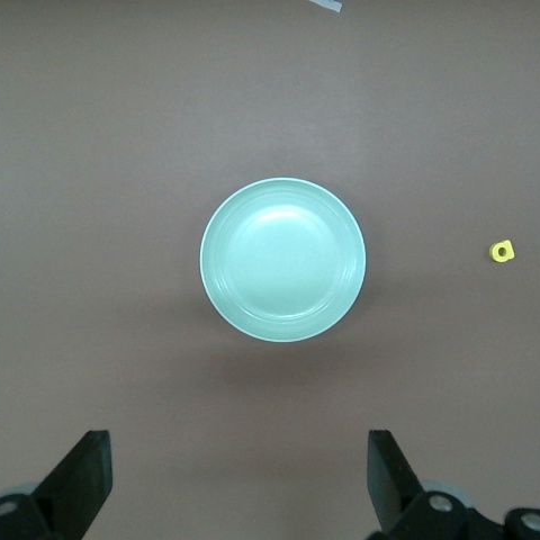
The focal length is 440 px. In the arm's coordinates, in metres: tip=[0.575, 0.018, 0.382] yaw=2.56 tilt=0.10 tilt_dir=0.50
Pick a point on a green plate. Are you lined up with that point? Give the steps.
Green plate: at (282, 258)
Where the gripper would land: (273, 271)
Error right in the picture: about 0.011 m
Error up in the picture: about 0.016 m
Picture right, in the arm's axes = (cos(yaw), sin(yaw)) = (cos(2.56), sin(2.56)) = (-0.836, 0.549)
Picture up, in the arm's axes = (-sin(yaw), cos(yaw)) = (-0.549, -0.836)
Move = error right * picture right + error up * picture up = 0.011 * (-0.836, 0.549) + 0.016 * (-0.549, -0.836) = (-0.018, -0.007) m
Goal = tip + move = (0.575, 0.018) + (-0.018, -0.007) = (0.557, 0.011) m
Length of the move = sqrt((-0.018)^2 + (-0.007)^2) = 0.019 m
Lined up (within 0.02 m)? 0.019 < 0.02, so yes
